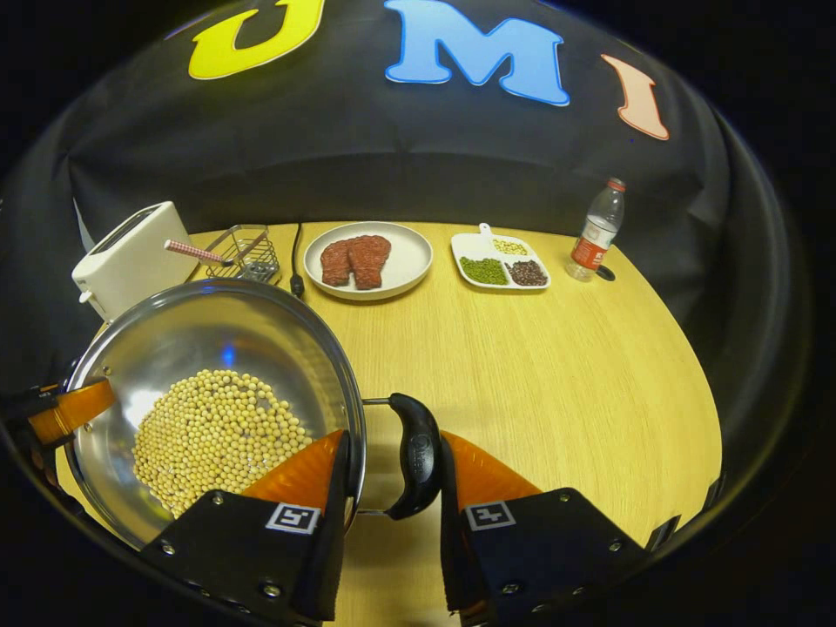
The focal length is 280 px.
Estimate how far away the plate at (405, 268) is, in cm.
44.1
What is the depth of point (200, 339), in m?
0.208
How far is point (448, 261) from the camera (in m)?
0.453
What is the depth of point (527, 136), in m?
0.363
